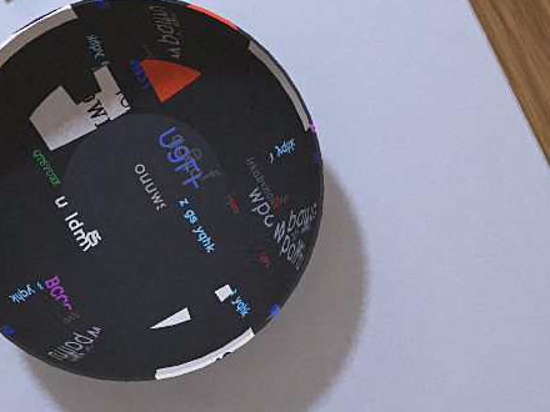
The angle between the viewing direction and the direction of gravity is 4 degrees.
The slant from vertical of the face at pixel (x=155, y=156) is 90 degrees.
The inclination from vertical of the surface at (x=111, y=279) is 54 degrees.
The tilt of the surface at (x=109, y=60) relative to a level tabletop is 52 degrees.
